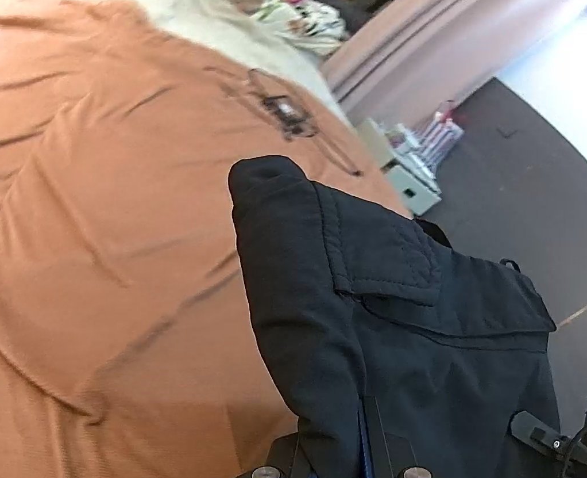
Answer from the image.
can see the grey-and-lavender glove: NO.
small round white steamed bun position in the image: Small round white steamed bun not found.
